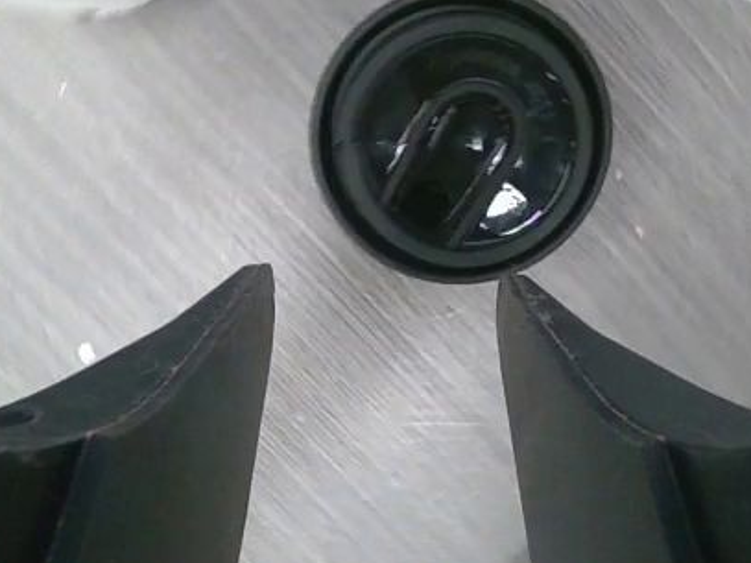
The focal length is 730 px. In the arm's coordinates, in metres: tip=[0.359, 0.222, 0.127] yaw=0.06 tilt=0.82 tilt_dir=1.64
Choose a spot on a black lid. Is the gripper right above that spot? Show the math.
Black lid: at (462, 122)
Where the gripper would land: (385, 252)
Offset right in the image: about 0.021 m
Offset up in the image: about 0.038 m
Image right, in the arm's axes = (cos(yaw), sin(yaw)) = (cos(0.06), sin(0.06)) = (0.998, 0.060)
Image up, in the arm's axes = (-sin(yaw), cos(yaw)) = (-0.060, 0.998)
Move = offset right * image right + offset up * image up = 0.021 * (0.998, 0.060) + 0.038 * (-0.060, 0.998) = (0.019, 0.039) m
Target = tip + move = (0.359, 0.222) + (0.019, 0.039) = (0.378, 0.261) m
Distance to move = sqrt(0.019^2 + 0.039^2) = 0.043 m
Lined up (within 0.02 m)? 0.043 >= 0.02, so no
